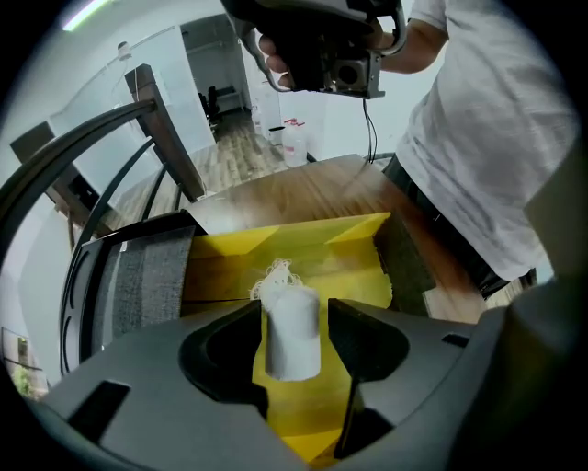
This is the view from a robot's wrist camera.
Depth to point 379,133, please.
[1] 4.4 feet
[2] 8.8 feet
[3] 34.4 feet
[4] 17.4 feet
1
Depth to point 330,128, please.
[1] 3.8 feet
[2] 2.4 feet
1
Depth to point 331,118, please.
[1] 3.5 feet
[2] 1.7 feet
[3] 0.4 feet
[4] 0.8 feet
1
